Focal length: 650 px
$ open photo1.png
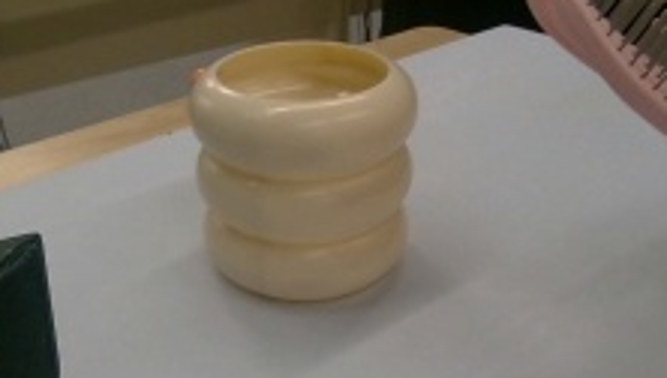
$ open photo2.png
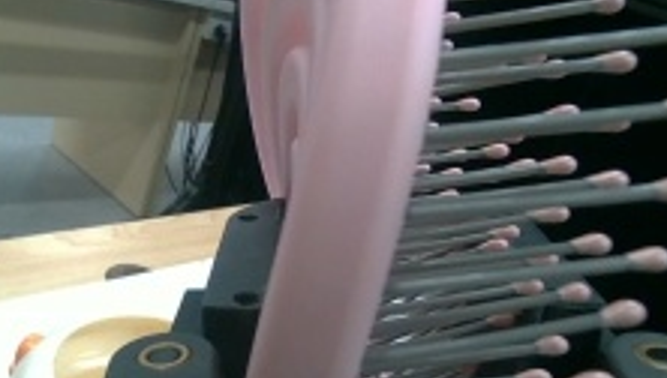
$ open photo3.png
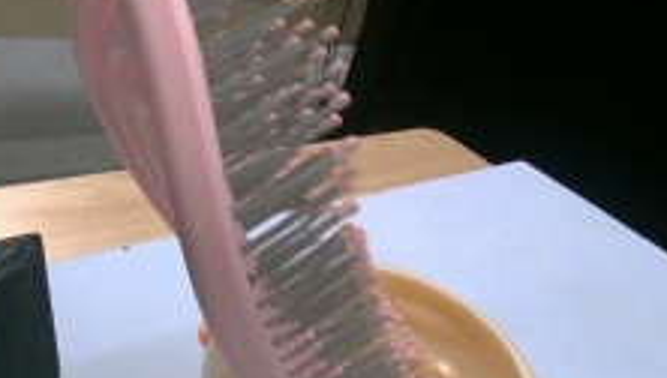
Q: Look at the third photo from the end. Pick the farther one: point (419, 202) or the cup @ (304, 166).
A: point (419, 202)
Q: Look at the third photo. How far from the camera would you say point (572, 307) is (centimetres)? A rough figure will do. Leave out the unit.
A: 42
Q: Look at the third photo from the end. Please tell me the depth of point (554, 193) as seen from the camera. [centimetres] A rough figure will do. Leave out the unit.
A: 40
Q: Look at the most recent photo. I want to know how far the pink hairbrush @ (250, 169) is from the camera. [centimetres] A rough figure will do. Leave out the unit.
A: 11
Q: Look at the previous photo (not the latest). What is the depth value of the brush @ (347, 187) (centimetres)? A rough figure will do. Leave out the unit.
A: 6
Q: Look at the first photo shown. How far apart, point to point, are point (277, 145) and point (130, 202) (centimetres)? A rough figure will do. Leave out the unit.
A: 17
